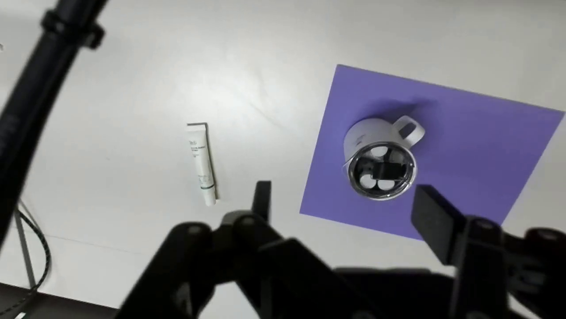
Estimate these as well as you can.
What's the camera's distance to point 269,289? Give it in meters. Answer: roughly 0.101 m
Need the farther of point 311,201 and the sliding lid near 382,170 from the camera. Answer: point 311,201
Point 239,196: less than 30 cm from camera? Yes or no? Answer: no
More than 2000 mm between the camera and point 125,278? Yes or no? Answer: no
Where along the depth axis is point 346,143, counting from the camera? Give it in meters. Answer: roughly 0.473 m
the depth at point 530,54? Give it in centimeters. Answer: roughly 43.0 cm
